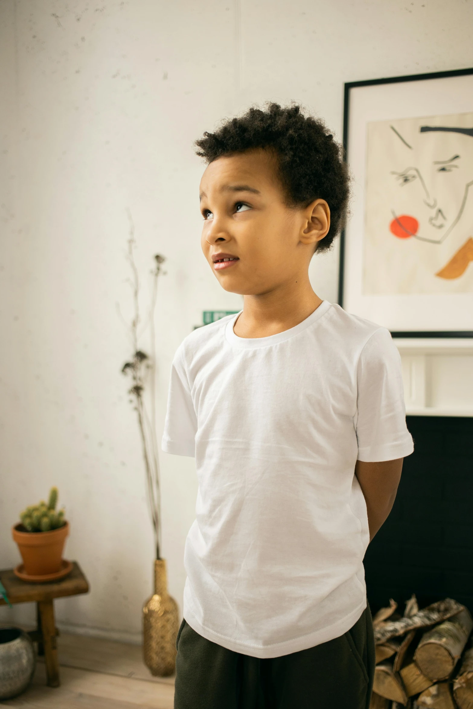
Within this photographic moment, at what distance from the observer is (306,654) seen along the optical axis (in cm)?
75

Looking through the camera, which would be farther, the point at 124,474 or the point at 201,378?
the point at 124,474

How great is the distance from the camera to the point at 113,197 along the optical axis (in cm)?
196

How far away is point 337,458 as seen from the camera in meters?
0.77

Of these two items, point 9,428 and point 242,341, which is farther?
point 9,428

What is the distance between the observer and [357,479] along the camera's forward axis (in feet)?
2.79

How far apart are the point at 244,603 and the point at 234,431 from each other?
24cm

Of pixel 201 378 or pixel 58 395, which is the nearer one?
pixel 201 378

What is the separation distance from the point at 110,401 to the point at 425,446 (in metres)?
1.12

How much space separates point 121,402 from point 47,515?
0.46 meters

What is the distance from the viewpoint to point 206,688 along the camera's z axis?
0.78 m

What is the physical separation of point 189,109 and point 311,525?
1.57 meters

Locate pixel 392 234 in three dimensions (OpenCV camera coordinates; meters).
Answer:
(0.47, -0.36, 1.62)

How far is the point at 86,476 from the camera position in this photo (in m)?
2.05

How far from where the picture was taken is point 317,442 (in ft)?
2.49

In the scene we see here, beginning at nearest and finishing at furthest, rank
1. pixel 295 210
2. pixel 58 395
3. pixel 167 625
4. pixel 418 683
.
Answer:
pixel 295 210, pixel 418 683, pixel 167 625, pixel 58 395

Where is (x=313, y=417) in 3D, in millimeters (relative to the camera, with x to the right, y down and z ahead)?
(110, 90, 759)

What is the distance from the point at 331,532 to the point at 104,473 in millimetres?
1433

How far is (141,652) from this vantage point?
194cm

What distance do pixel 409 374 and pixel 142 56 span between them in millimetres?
1434

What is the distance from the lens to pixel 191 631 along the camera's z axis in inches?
32.5

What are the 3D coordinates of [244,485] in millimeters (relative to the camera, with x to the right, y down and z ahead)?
(12, 191, 775)

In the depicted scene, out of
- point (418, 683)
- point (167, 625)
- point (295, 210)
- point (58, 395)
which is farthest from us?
point (58, 395)
